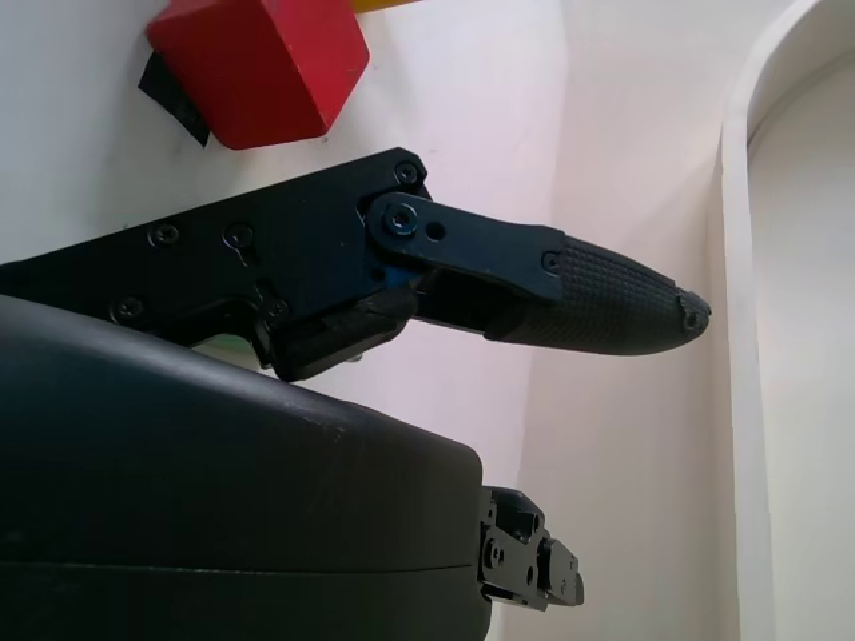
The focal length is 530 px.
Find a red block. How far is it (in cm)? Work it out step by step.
Location: (269, 70)
Edges: (175, 74), (360, 74)
Size in the image = 360 - 175 = 185 px
True size ≈ 6.0 cm
Distance from the camera = focal length × true size / size in the image = 530 × 6.0 / 185 = 17.2 cm
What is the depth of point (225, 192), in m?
0.19
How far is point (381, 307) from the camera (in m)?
0.09
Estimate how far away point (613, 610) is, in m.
0.55
